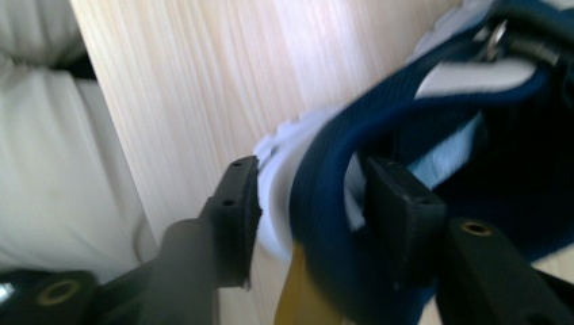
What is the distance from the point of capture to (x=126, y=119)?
0.555 feet

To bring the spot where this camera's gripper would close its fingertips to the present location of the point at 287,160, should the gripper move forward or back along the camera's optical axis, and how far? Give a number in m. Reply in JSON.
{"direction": "forward", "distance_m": 0.020}

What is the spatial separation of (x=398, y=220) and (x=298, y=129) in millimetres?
93

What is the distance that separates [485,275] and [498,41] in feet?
0.269

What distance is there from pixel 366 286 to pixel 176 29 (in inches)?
6.26

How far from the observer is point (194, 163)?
0.171m

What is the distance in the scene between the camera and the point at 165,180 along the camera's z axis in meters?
0.172

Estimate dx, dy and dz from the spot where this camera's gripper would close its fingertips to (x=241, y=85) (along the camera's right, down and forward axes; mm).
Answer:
(-34, -49, 53)

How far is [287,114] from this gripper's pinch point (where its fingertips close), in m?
0.065

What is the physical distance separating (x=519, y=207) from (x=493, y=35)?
0.060 m

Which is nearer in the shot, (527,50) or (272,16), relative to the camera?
(527,50)

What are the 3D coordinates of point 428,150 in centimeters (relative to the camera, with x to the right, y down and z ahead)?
(5.5, -0.4, 11.4)

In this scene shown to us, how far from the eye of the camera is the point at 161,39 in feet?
0.538

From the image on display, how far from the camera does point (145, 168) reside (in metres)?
0.172

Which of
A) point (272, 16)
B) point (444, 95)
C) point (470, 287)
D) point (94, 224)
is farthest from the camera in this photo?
point (94, 224)

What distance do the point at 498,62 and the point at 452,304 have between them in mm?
79

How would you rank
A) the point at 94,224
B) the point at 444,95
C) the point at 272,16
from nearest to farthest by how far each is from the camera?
the point at 444,95 < the point at 272,16 < the point at 94,224

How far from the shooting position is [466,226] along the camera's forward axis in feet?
0.225

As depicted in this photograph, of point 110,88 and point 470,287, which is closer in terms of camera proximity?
point 470,287

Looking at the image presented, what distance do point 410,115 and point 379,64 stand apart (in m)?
0.078

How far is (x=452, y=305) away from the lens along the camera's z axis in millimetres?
63

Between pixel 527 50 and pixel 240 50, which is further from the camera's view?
pixel 240 50

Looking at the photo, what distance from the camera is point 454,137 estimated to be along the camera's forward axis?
0.113 meters

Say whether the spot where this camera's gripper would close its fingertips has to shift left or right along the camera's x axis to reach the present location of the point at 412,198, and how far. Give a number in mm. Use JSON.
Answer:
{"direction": "right", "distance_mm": 22}

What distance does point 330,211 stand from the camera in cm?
9.3

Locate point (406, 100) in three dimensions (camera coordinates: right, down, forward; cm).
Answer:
(3.8, -1.9, 9.2)

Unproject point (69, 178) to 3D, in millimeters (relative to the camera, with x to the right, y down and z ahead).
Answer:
(-181, 13, 244)
